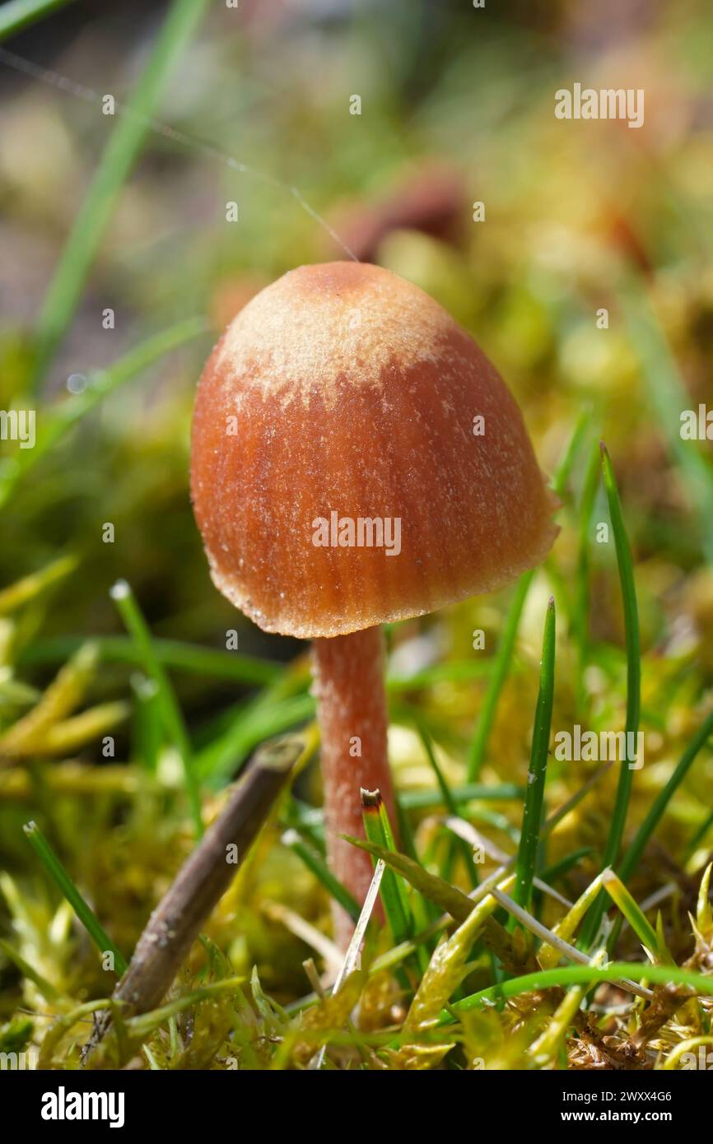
The mushroom stem at 351,751 is approximately 0.3cm in width.
The estimated distance from the mushroom stem at 351,751 to the brown twig at 200,883 is 1.1cm.
